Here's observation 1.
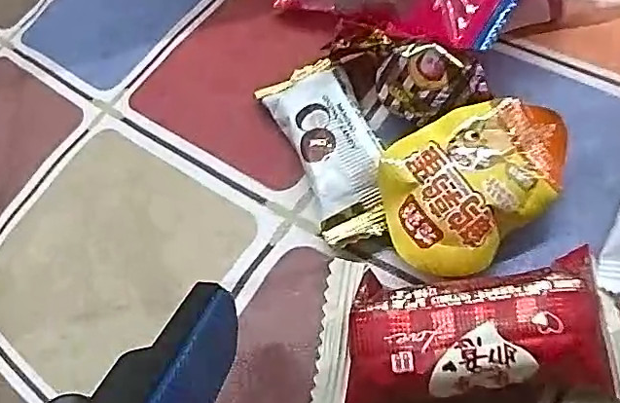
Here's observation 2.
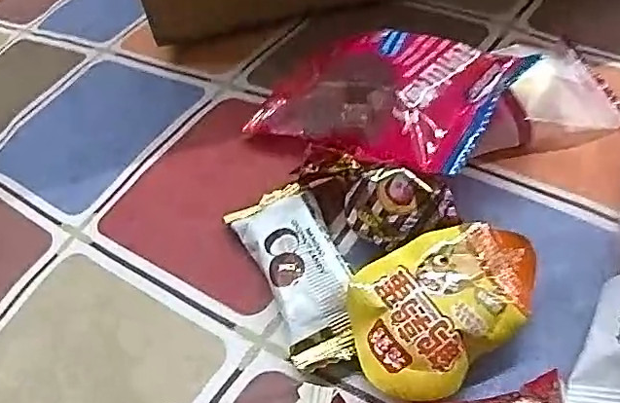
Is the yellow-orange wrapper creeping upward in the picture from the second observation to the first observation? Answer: yes
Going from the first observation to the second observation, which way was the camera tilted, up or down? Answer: up
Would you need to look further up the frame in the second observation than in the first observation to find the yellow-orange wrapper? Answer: no
